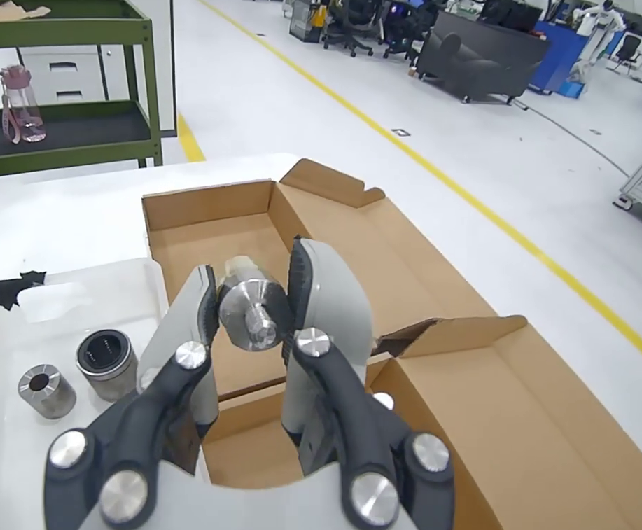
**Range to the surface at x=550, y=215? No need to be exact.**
The surface at x=550, y=215 is at a depth of 2.2 meters.

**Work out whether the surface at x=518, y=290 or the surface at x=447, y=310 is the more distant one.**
Between the surface at x=447, y=310 and the surface at x=518, y=290, the one that lies farther from the camera is the surface at x=518, y=290.

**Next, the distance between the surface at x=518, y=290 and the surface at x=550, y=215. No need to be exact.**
The Euclidean distance from the surface at x=518, y=290 to the surface at x=550, y=215 measures 0.9 meters.

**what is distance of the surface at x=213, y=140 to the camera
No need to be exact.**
Seen from the camera, the surface at x=213, y=140 lies at a depth of 1.9 meters.

